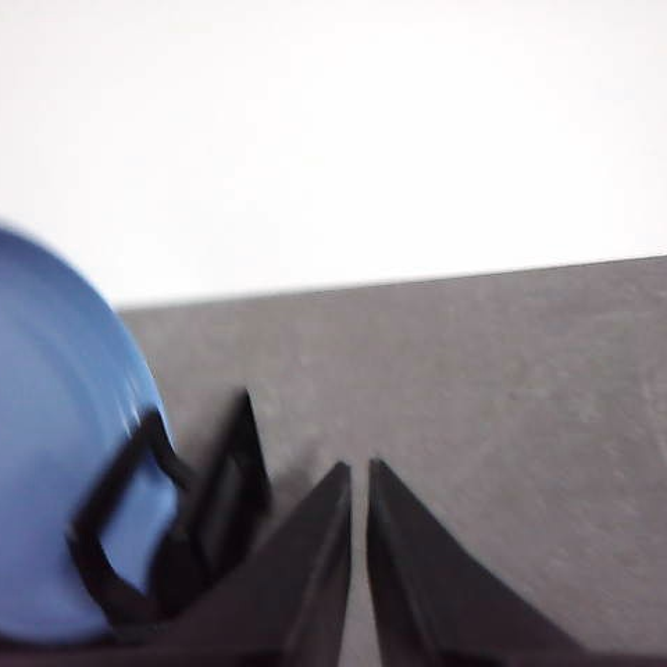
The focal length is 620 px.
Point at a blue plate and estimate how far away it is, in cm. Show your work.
Location: (29, 382)
Edges: (31, 242), (31, 639)
Span in the image = 639 - 242 = 397 px
True span ≈ 19.3 cm
Depth = focal length × true span / span in the image = 620 × 19.3 / 397 = 30.1 cm
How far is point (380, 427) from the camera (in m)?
0.454
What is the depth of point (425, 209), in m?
0.708
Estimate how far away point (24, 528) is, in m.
0.296
